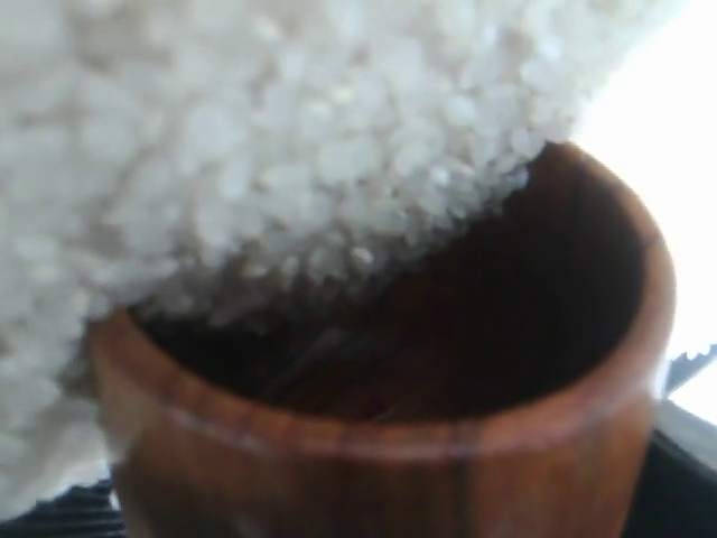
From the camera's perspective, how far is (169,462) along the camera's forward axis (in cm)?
6.1

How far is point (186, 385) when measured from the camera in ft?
0.191

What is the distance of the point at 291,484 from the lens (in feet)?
0.180

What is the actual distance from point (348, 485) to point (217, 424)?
0.014 metres

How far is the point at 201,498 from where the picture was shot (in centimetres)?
6.1

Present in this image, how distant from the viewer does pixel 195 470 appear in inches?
2.31

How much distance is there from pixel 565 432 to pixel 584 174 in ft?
0.146

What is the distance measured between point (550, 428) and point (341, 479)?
0.071 ft

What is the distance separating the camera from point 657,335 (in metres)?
0.064

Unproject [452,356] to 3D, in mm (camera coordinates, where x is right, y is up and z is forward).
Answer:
(19, -22, 110)

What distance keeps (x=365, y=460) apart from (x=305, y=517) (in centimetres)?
1.1

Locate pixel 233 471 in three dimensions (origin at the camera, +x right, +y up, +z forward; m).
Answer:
(-0.012, -0.023, 0.056)

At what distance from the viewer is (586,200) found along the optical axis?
0.087 metres

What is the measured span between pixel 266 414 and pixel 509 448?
0.079 feet

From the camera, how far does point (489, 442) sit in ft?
0.177

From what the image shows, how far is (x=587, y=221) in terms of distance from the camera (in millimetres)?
87

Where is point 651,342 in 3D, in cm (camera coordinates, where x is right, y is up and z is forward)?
(3.3, -1.1, 6.3)
